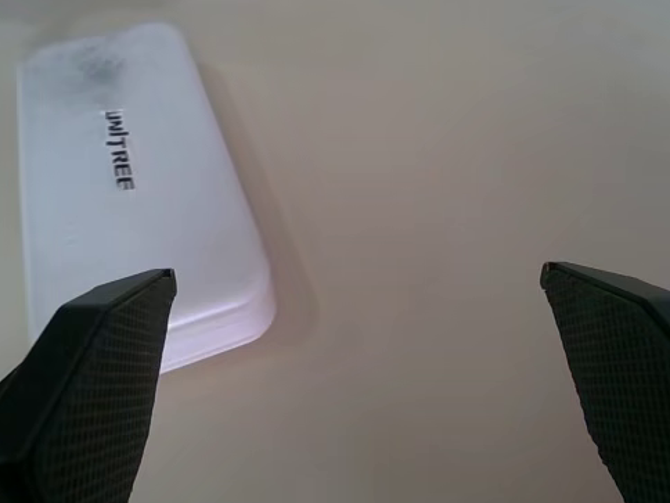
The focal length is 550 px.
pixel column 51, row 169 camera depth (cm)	17.6
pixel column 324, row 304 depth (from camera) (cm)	17.3
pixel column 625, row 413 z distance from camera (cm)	7.8
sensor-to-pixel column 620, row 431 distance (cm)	7.9
